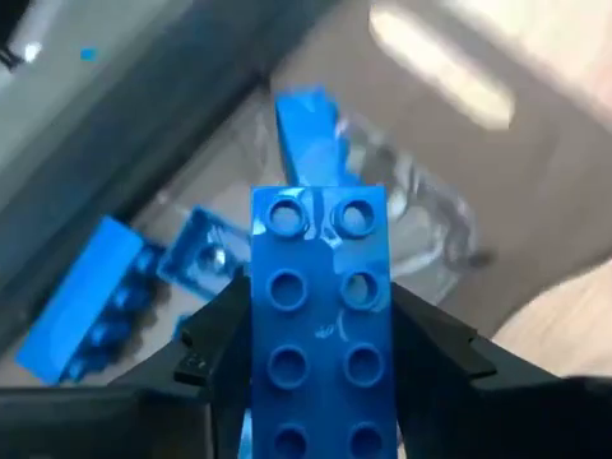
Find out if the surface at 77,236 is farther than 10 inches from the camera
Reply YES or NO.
NO
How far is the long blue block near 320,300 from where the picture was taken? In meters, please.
Maybe 0.088 meters.
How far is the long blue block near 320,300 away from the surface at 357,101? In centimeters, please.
They're about 13.3 centimeters apart.
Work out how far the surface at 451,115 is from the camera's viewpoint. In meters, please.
It's about 0.195 meters away.
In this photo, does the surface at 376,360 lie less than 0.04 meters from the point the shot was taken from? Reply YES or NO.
NO
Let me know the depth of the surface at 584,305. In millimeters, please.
The depth is 183 millimeters.
